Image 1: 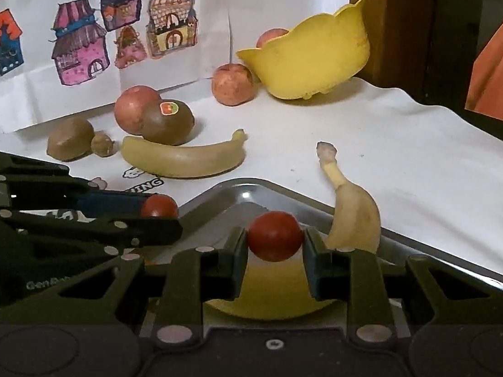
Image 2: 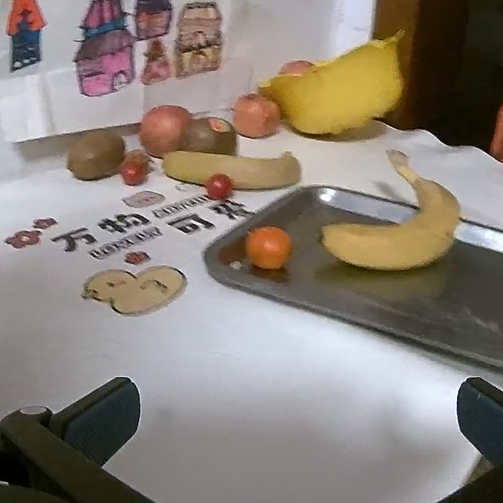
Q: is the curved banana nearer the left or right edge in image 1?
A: left
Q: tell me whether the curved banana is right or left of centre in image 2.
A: right
